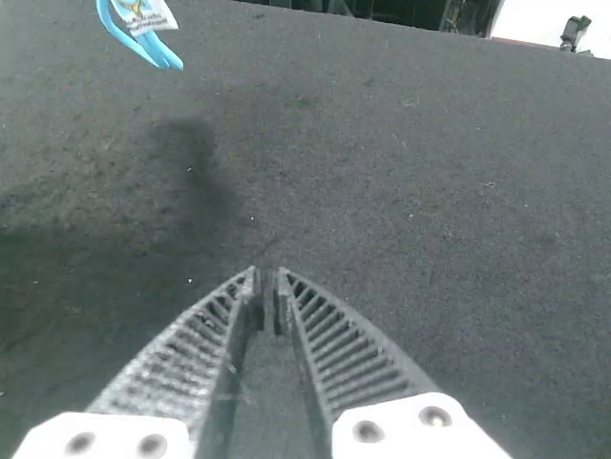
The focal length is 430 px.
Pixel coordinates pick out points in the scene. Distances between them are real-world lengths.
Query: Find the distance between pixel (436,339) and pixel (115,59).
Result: 31.9 centimetres.
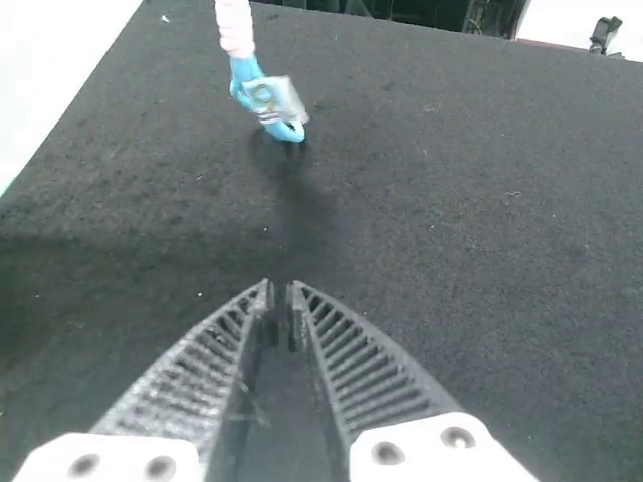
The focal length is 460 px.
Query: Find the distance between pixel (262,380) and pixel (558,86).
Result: 29.3 centimetres.
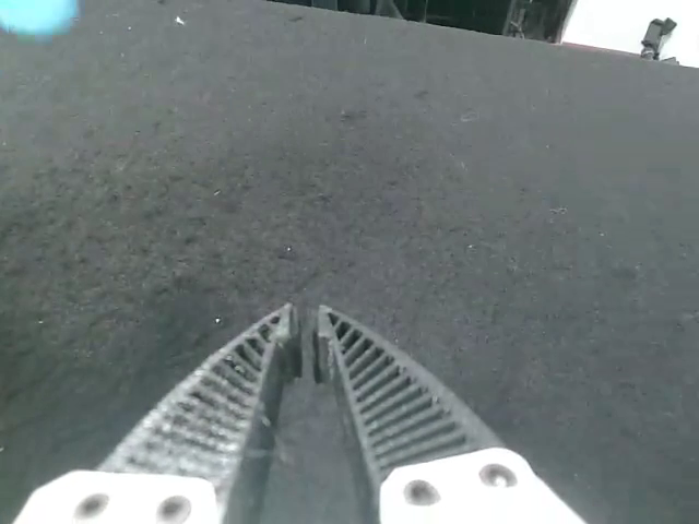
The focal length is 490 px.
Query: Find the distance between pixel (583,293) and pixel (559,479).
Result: 9.0 centimetres.
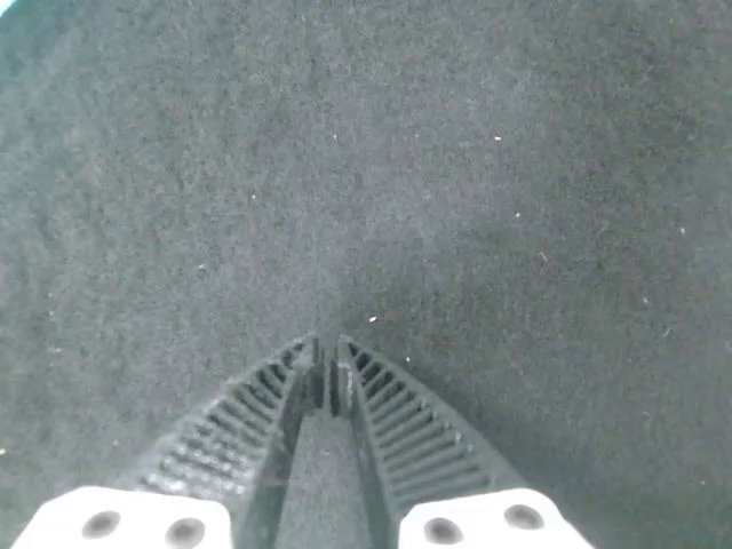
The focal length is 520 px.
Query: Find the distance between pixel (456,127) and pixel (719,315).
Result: 8.4 centimetres.
